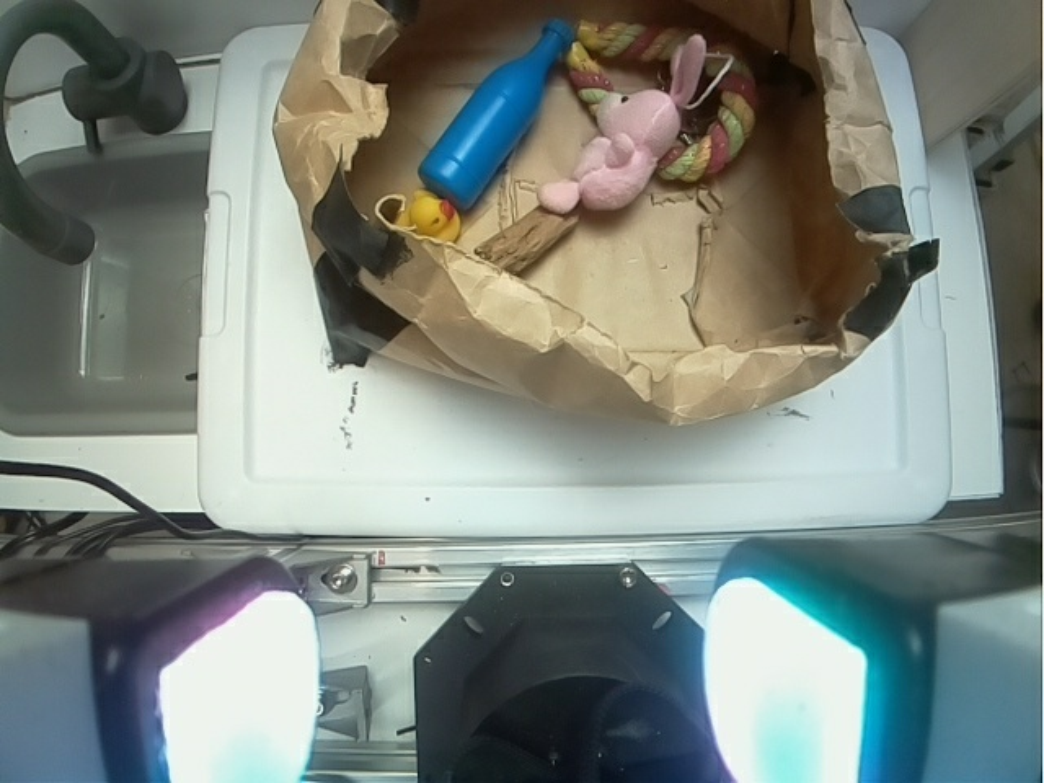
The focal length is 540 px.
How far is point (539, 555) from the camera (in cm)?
28.0
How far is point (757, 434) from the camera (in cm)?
28.3
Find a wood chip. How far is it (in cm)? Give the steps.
Location: (524, 238)
Edge pixels: (517, 221), (541, 256)
Size in the image = √((541 - 517)² + (256 - 221)²) = 42 px
Real size ≈ 2.2 cm
Depth = focal length · real size / size in the image = 540 · 2.2 / 42 = 28.3 cm
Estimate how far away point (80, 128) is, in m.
0.306
